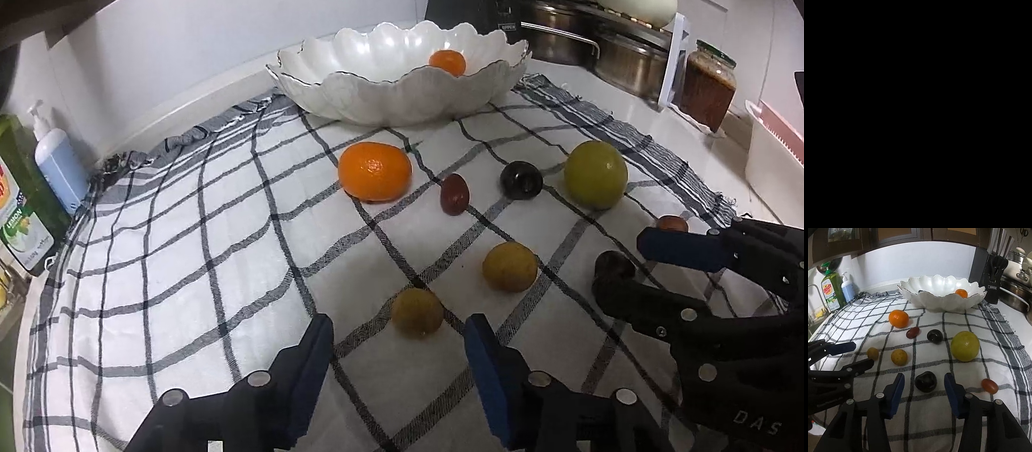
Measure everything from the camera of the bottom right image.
gripper aperture needed for the dark plum @ 925,382? Round it.
It's about 0.03 meters across.
